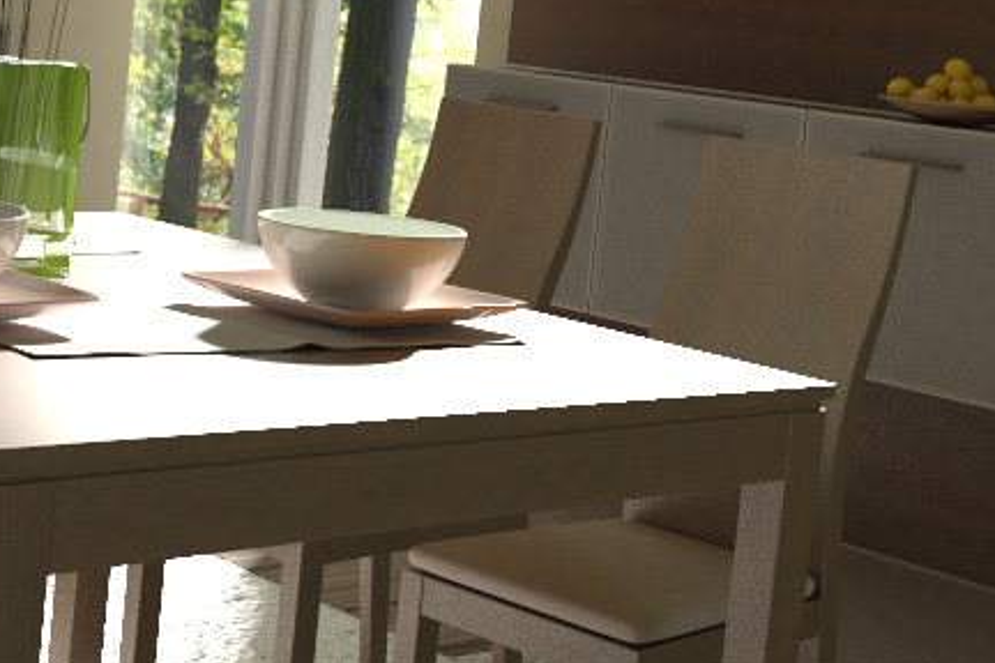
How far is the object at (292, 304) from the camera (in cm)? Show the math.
Edge pixels: (183, 276), (522, 304)
Actual size ~ 38.2 cm
Apparent size = sqrt((522 - 183)**2 + (304 - 276)**2) = 340 px
Focal length ~ 2040 px
Distance = focal length * actual size / apparent size = 2040 * 38.2 / 340 = 229.2 cm
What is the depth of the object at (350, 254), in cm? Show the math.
Edge pixels: (259, 232), (465, 245)
Actual size ~ 23.3 cm
Apparent size = sqrt((465 - 259)**2 + (245 - 232)**2) = 206 px
Distance = focal length * actual size / apparent size = 2040 * 23.3 / 206 = 230.7 cm
